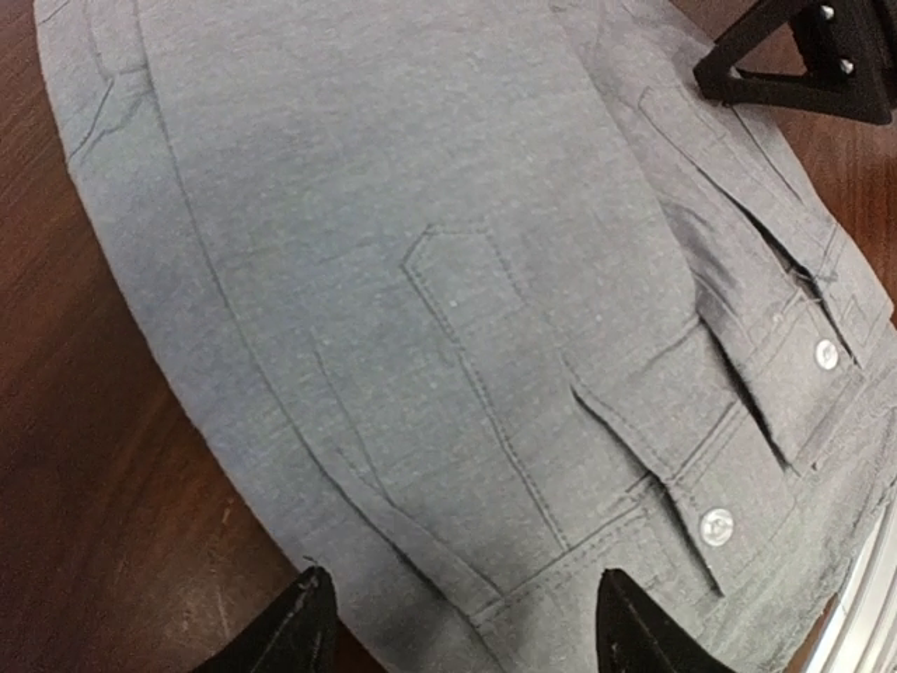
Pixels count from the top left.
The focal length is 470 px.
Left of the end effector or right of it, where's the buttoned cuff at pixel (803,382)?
Right.
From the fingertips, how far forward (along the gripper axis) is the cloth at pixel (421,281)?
6 cm.
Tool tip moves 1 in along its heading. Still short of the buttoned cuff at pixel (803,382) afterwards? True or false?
True.
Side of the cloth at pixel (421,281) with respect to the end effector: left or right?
Left.
